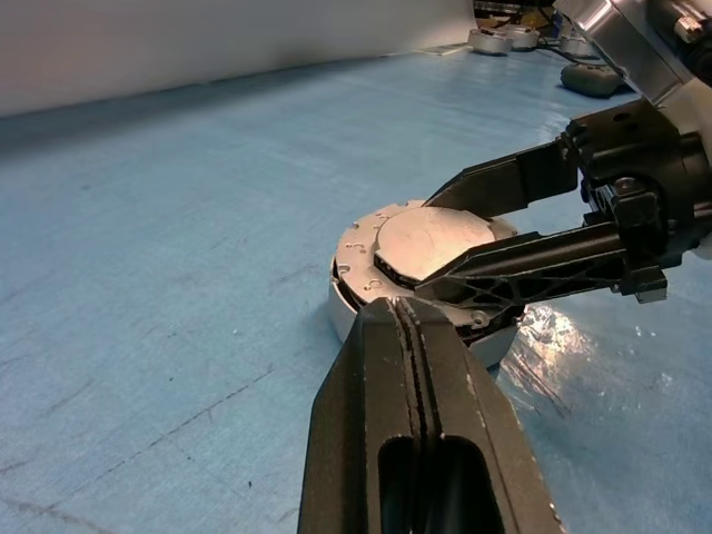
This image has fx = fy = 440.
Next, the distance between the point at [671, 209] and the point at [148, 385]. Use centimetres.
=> Straight line: 20.9 cm.
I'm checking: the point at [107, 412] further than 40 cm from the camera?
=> no
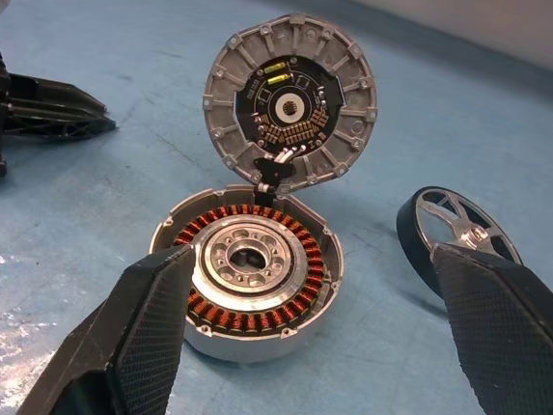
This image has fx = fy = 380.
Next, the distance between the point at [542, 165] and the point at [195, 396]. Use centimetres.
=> Straight line: 34.9 cm.
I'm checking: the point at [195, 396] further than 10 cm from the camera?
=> yes
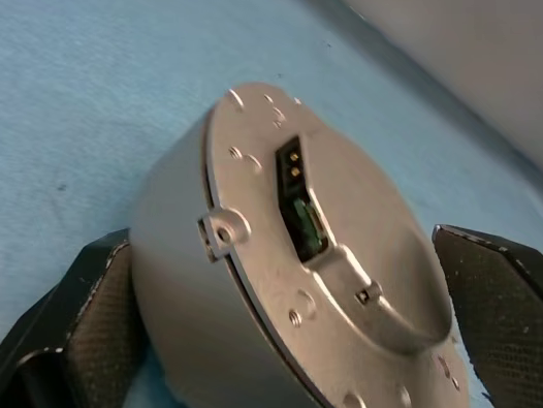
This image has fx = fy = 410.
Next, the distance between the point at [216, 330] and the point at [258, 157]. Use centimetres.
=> Straight line: 3.7 cm.
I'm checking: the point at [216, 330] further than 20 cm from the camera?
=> no
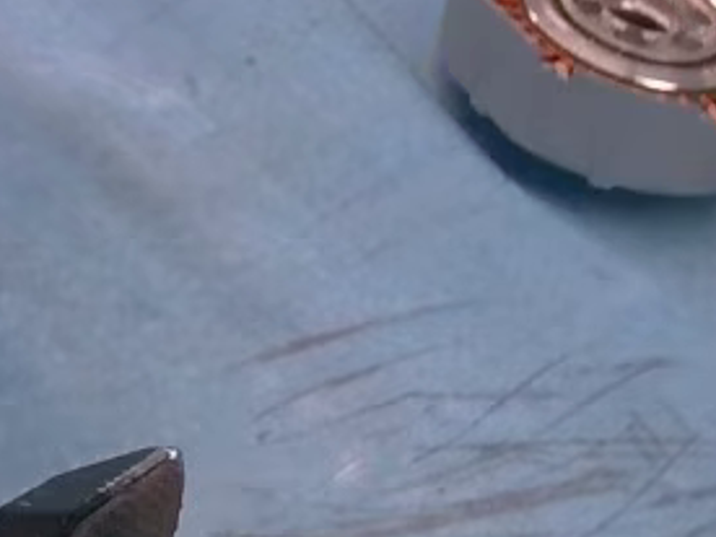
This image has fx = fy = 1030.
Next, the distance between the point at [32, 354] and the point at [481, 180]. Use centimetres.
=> Straight line: 10.4 cm.
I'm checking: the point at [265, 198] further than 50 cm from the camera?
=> no
